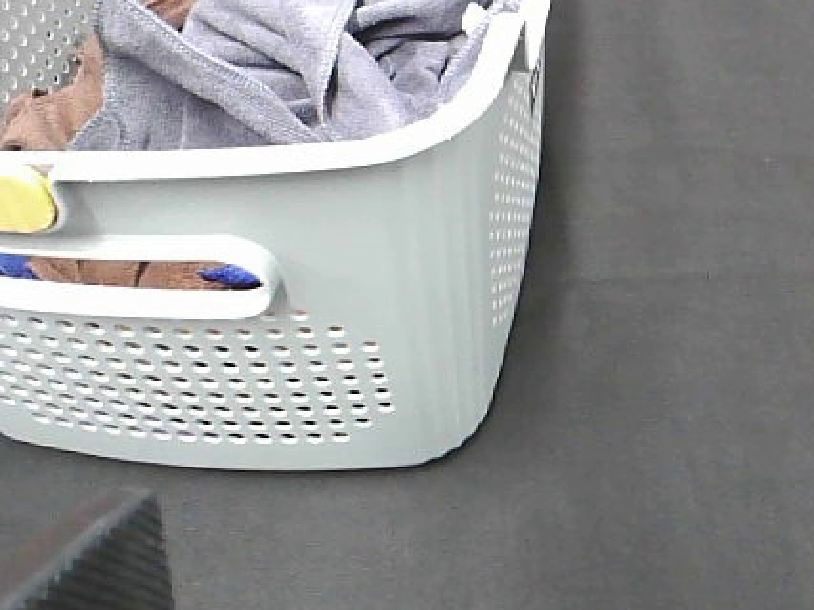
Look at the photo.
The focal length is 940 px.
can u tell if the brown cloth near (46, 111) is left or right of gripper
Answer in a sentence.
To center on the brown cloth near (46, 111), the arm must translate left.

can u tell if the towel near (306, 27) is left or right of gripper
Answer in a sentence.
To center on the towel near (306, 27), the arm must translate left.

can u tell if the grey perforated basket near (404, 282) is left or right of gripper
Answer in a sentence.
To center on the grey perforated basket near (404, 282), the arm must translate left.

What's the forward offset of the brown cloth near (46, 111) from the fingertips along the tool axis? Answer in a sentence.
Looking down the gripper's axis, the fingertips are behind the brown cloth near (46, 111) by 35.7cm.

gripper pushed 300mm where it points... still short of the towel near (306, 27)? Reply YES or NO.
YES

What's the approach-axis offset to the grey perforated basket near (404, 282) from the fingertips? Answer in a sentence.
In the pointing direction, the distance still to close between the jaws and the grey perforated basket near (404, 282) is 18.4cm.

